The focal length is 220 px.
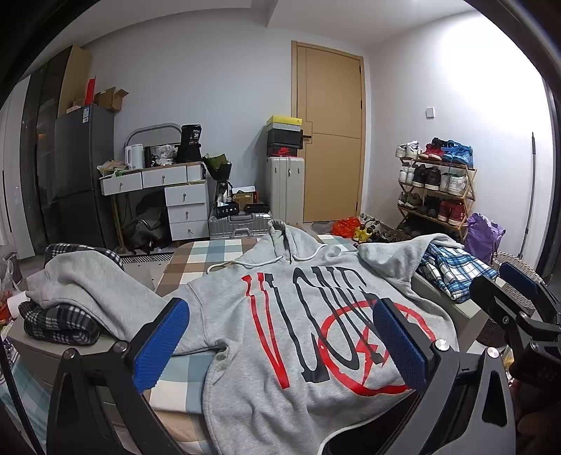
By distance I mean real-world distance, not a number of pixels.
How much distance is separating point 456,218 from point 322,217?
1.609 metres

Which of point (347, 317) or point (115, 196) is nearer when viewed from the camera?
point (347, 317)

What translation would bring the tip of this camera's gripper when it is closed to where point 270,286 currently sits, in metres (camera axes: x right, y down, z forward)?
(-0.023, 0.084, 0.391)

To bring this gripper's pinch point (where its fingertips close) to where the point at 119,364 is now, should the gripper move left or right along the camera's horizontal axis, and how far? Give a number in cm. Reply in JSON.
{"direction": "left", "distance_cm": 5.7}

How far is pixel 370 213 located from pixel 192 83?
2509 millimetres

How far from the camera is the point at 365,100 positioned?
208.4 cm

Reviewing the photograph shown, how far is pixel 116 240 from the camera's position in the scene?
1.694m

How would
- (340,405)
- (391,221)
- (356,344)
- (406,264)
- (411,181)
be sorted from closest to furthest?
(340,405)
(356,344)
(406,264)
(411,181)
(391,221)

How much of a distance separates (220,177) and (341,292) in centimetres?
164.8

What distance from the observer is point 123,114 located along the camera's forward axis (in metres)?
1.504

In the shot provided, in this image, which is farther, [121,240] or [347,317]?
[121,240]

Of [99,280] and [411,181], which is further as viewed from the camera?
[411,181]

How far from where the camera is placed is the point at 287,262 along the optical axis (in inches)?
25.72

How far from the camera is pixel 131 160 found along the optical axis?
1.350 m

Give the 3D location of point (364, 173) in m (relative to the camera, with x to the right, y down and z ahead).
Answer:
(1.042, -0.810, 2.436)

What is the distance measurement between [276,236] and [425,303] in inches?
22.03

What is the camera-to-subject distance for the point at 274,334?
38.8 centimetres

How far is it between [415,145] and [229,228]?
161.0 cm

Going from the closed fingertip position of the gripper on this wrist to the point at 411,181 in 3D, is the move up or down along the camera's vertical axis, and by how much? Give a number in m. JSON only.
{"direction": "up", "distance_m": 0.482}

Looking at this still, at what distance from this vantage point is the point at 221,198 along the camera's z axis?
1610mm

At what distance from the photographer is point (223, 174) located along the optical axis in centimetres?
182.1

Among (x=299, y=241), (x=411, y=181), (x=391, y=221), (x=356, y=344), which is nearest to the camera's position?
(x=356, y=344)

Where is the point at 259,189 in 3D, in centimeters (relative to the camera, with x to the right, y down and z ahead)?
(-21.3, -51.4, 221.5)

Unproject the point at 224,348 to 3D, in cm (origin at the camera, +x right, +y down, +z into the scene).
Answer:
(-9.2, 18.3, 31.6)

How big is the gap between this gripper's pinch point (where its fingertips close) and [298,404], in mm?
236

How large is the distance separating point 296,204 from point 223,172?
2.331ft

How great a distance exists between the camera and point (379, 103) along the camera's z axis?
1957mm
